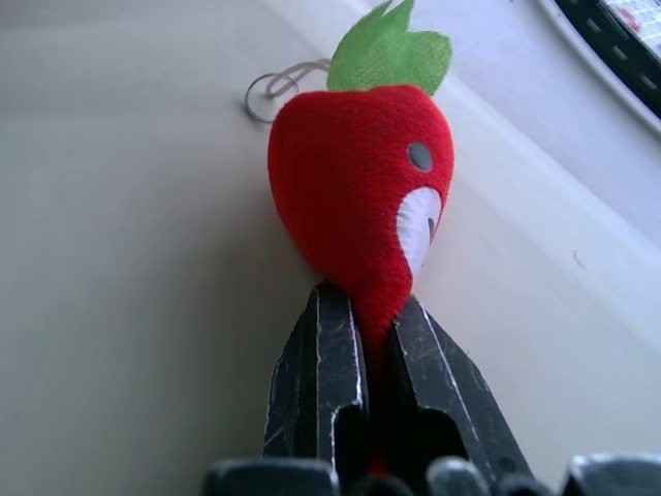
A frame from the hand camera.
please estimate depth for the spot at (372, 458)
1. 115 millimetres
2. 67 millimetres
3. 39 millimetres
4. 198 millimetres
2
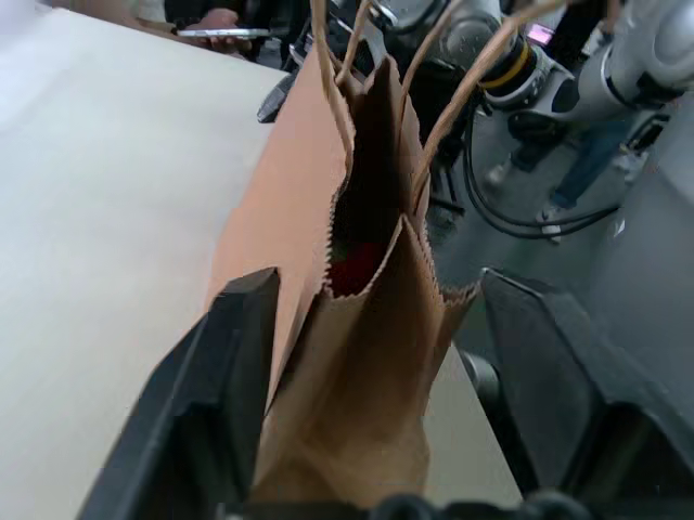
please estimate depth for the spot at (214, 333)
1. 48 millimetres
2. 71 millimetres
2
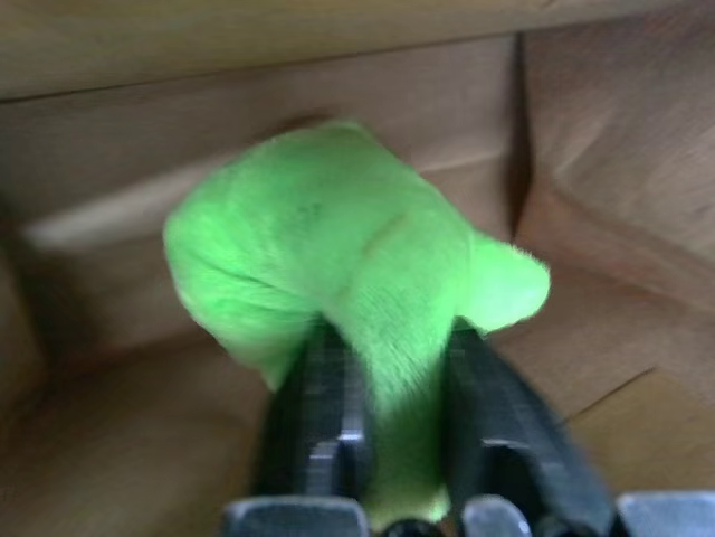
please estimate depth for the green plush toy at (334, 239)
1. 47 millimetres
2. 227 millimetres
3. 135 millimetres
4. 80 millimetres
4
